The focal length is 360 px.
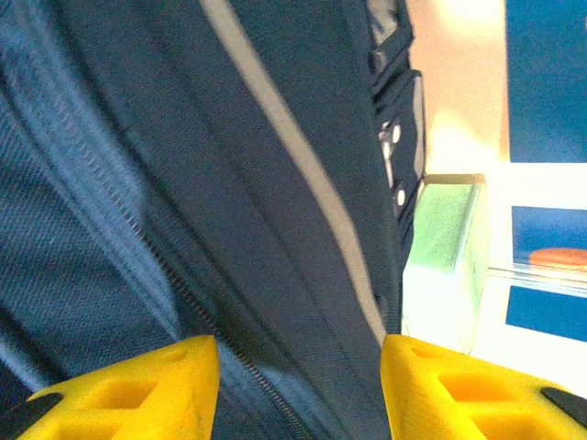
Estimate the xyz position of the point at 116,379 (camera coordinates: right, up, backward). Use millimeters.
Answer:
(-35, -32, -70)

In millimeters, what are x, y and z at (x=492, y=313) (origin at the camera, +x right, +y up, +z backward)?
(465, -221, -836)

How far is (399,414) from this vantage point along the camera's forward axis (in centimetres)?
7.9

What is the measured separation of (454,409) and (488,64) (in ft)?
1.585

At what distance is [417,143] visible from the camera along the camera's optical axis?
36.5 cm

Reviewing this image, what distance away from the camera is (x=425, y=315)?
54.7 cm

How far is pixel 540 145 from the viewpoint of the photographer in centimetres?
51.3

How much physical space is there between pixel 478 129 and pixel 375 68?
14.09 inches

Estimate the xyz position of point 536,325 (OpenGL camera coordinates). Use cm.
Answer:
(53.3, -23.4, -78.6)

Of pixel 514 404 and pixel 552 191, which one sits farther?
pixel 552 191

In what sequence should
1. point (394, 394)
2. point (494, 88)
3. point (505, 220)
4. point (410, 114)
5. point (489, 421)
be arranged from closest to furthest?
point (489, 421) → point (394, 394) → point (410, 114) → point (494, 88) → point (505, 220)

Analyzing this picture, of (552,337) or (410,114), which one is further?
(552,337)

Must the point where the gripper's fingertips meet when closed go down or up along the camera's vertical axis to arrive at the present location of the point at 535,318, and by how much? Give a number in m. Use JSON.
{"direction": "down", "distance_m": 0.185}

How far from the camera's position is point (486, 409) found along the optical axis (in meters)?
0.061

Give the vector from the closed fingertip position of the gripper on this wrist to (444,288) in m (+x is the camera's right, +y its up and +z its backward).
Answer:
(0.203, -0.059, -0.395)

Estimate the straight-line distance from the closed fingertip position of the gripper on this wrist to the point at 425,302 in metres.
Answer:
0.478

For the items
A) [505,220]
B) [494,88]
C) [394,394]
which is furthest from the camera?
[505,220]

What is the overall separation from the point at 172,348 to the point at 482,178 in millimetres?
647

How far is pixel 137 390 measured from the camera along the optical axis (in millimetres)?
72

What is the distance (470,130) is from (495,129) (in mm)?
34

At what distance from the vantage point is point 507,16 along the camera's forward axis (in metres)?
0.381

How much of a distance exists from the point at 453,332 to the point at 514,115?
1.062 feet

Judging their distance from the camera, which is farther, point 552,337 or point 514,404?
point 552,337

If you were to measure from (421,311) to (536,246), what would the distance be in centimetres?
37.9

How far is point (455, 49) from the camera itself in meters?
0.431

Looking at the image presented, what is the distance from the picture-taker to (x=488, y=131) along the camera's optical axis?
0.525 meters

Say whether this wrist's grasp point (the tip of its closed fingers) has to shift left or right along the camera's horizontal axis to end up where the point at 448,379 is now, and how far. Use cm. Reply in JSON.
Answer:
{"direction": "right", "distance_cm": 2.9}
